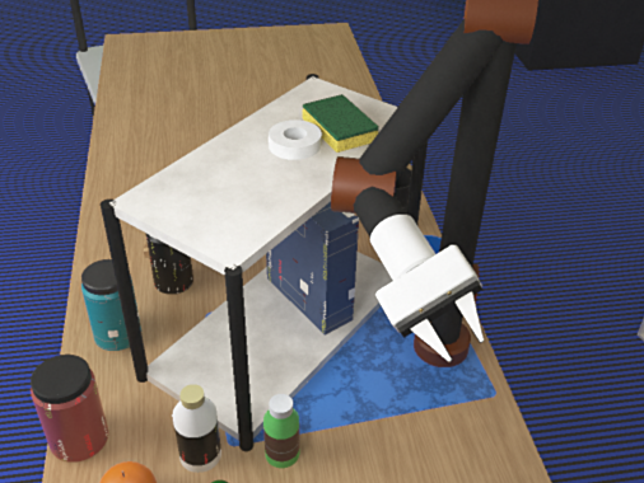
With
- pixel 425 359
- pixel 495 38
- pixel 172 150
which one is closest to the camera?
pixel 495 38

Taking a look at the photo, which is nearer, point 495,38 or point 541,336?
point 495,38

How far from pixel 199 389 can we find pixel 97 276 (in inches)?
10.54

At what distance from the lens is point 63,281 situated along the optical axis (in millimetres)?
2363

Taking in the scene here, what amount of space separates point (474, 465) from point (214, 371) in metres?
0.395

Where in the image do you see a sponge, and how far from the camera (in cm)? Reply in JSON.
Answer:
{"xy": [340, 122], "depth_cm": 104.7}

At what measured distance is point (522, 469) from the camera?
3.385ft

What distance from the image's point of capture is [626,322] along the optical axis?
7.435 feet

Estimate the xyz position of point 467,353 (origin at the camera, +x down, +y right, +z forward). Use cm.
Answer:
(17.4, 22.6, 118.2)

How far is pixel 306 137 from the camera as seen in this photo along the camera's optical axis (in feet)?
3.368

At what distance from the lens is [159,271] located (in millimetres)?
1246

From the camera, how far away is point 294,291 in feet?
4.018

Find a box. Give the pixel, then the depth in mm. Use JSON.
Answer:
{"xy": [318, 267], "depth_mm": 1125}

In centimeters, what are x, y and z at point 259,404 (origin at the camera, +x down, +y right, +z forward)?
(23.3, -9.0, 108.9)

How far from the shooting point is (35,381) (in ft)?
3.150

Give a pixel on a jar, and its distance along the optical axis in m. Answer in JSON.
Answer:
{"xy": [105, 305], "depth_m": 1.115}

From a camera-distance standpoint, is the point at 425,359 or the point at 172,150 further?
the point at 172,150

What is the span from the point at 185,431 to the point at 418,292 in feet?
1.226

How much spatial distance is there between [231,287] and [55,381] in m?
0.286

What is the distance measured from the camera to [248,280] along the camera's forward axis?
51.75 inches
